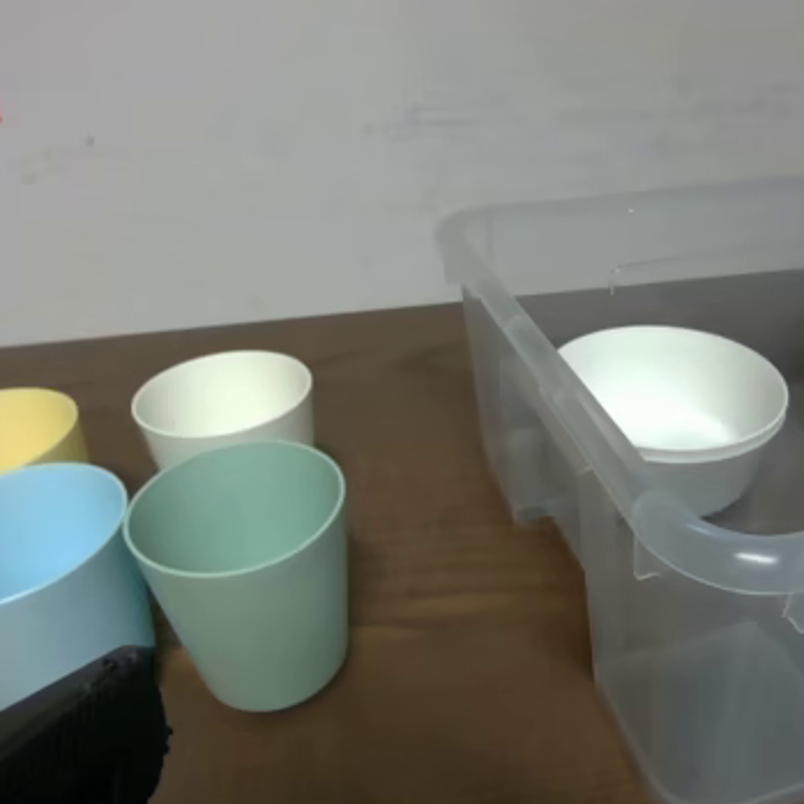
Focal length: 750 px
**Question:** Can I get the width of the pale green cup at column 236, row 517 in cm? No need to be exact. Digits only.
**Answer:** 7

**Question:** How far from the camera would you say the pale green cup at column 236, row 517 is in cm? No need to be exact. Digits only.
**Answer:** 31

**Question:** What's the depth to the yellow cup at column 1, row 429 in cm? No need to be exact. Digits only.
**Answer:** 34

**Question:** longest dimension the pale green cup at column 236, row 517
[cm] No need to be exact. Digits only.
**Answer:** 10

